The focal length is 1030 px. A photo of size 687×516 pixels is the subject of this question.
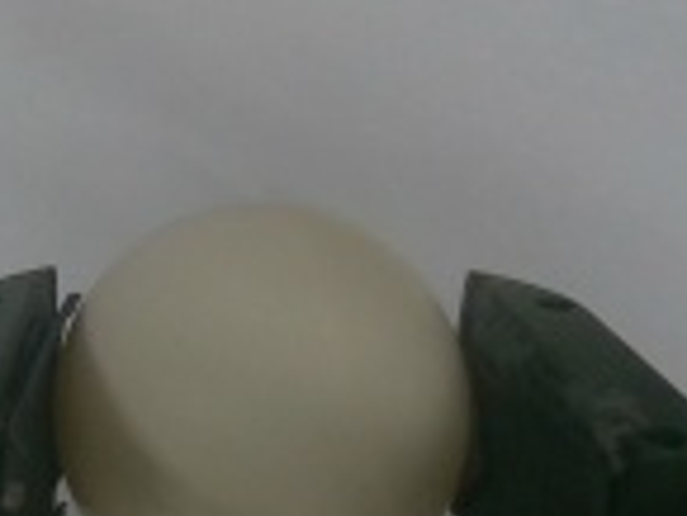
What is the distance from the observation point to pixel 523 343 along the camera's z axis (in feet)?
0.30

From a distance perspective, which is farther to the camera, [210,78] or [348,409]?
[210,78]

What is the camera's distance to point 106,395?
0.09 meters

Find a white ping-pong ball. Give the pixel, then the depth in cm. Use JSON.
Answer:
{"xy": [258, 414], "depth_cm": 8.7}

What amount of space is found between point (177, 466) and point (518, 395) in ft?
0.10

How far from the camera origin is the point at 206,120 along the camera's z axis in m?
0.18

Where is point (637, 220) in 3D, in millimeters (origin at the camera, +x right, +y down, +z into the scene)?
(49, -6, 187)

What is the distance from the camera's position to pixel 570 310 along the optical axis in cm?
9.8

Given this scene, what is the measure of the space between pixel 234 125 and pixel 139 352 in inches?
3.70

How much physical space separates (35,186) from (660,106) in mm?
111

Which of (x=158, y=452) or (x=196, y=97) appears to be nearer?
(x=158, y=452)

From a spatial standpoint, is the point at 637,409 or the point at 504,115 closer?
the point at 637,409

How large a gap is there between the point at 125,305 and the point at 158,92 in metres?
0.09

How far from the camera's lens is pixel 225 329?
0.09 m

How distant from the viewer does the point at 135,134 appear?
17.2cm

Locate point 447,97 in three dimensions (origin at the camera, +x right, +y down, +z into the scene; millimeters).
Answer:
(17, -28, 188)

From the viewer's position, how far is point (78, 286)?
0.525ft

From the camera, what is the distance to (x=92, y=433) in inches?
3.50
